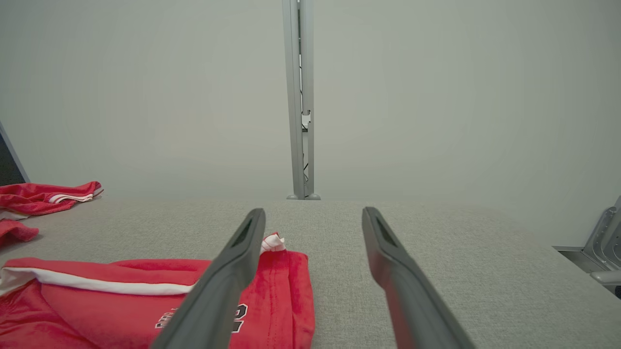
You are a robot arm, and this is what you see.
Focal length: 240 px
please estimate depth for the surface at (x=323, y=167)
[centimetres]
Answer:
About 72.4cm.
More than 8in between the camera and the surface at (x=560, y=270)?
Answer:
Yes.
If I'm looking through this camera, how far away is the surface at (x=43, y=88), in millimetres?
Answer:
About 677mm.
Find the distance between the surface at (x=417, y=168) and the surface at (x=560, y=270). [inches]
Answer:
About 17.0in.
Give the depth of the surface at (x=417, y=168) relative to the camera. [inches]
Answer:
About 27.2in.
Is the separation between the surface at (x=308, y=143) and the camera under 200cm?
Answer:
Yes.
